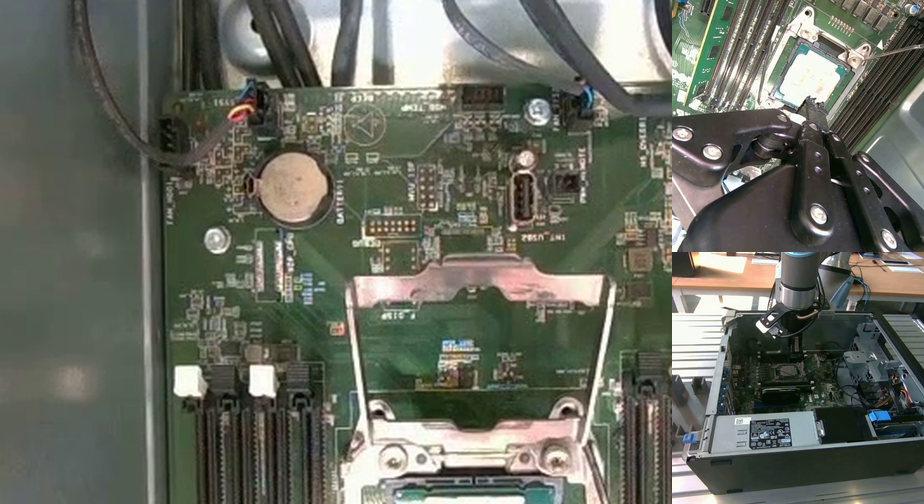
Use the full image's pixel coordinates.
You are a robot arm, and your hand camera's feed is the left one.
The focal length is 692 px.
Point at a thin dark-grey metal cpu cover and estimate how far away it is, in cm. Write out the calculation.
Pixel: (478, 282)
Edge pixels: (348, 449), (589, 439)
Span in pixels = sqrt((589 - 348)^2 + (449 - 439)^2) = 241 px
Actual span: about 6.9 cm
Depth = focal length * actual span / span in pixels = 692 * 6.9 / 241 = 19.8 cm
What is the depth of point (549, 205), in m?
0.20
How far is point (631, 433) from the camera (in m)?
0.20
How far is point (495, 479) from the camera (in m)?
0.20
